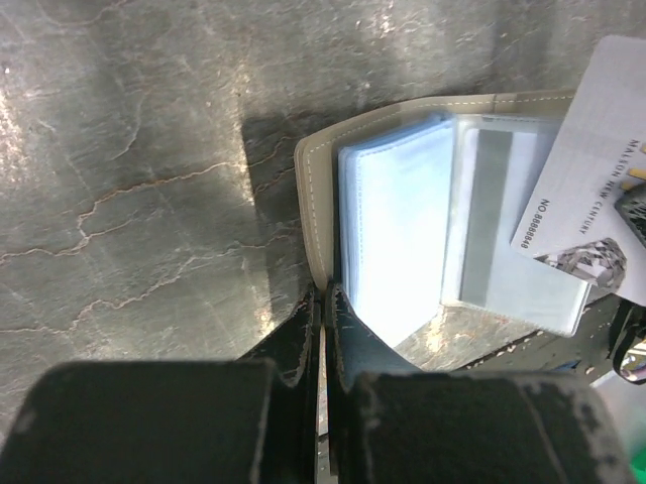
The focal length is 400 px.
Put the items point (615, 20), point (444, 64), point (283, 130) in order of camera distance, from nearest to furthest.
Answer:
point (283, 130) → point (444, 64) → point (615, 20)

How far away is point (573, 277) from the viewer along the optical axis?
0.531 ft

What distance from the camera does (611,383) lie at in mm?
433

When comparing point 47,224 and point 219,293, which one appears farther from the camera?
point 219,293

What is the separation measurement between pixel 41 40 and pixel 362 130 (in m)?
0.09

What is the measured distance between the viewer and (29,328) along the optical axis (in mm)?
123

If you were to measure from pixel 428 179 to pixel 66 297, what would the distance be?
0.13 meters

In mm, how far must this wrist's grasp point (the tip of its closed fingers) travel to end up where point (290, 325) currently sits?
47

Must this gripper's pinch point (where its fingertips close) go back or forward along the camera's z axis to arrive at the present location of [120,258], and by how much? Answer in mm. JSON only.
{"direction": "back", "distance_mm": 21}

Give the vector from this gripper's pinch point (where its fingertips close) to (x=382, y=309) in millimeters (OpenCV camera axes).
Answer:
(23, 7, 11)

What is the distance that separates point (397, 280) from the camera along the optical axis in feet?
0.52

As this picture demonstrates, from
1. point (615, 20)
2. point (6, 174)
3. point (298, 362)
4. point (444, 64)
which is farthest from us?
point (615, 20)

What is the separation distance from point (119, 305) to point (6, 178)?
5.0cm

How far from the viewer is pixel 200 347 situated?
6.19 inches

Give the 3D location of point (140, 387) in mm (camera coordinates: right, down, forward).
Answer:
(-16, 12, 33)

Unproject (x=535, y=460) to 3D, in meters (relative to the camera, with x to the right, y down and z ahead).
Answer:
(0.015, 0.016, 0.029)

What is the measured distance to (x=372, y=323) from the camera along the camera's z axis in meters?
0.16

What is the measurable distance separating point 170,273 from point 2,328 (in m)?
0.05

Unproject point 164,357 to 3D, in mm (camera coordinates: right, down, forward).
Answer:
(-63, 44, 151)

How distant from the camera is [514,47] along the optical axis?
17.1cm

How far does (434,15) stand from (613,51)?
6.1cm

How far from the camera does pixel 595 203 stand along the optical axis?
139 mm

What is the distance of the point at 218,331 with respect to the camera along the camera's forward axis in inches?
6.22

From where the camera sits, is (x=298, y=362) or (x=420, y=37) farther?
(x=420, y=37)

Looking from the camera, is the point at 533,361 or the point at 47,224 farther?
the point at 533,361

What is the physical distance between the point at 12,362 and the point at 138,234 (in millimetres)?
57

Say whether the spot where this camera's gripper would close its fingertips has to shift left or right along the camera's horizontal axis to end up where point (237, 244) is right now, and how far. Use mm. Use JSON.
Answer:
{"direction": "left", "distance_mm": 32}
